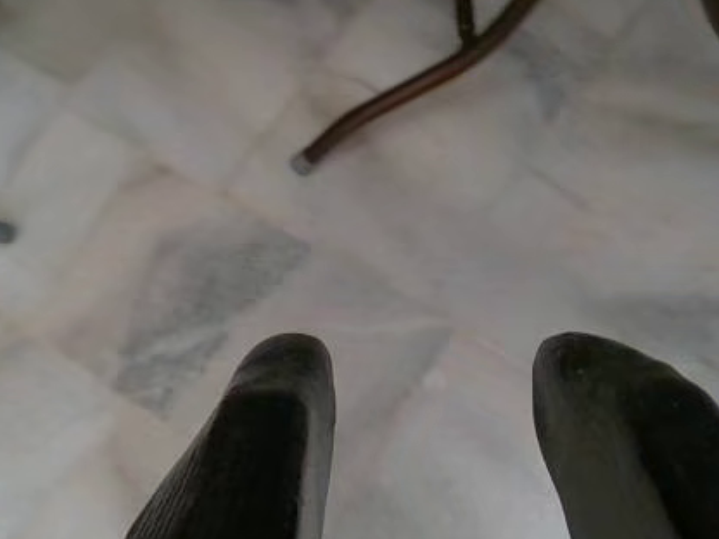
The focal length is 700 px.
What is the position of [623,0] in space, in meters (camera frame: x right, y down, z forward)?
(0.322, -0.327, 0.891)

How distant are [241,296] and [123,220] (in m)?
0.189

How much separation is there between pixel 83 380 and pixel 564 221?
56.9 centimetres

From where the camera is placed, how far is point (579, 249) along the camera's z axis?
768 mm

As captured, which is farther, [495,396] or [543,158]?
[543,158]

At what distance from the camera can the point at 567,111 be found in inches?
33.17

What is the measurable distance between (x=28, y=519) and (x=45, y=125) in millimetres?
503

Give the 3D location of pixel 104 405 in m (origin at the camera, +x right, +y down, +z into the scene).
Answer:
(-0.286, 0.153, 0.772)

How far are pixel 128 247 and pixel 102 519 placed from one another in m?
0.316

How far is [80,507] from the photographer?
731mm

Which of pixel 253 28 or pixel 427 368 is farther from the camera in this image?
pixel 253 28

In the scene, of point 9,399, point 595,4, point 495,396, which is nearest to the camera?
point 495,396

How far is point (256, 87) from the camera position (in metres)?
0.901

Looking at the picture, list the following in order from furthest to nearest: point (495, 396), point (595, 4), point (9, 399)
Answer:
point (595, 4) > point (9, 399) > point (495, 396)

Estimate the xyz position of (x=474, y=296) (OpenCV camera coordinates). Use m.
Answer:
(0.123, 0.030, 0.755)

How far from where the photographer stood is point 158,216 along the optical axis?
854 millimetres

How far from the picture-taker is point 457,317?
74.6cm

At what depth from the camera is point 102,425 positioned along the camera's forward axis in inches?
30.03

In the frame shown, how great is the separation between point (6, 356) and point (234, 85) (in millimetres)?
434

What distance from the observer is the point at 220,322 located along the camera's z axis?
78.9 centimetres

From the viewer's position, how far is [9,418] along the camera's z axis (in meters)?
0.784

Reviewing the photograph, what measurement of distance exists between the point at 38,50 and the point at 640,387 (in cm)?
106.7

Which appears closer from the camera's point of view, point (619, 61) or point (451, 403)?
point (451, 403)
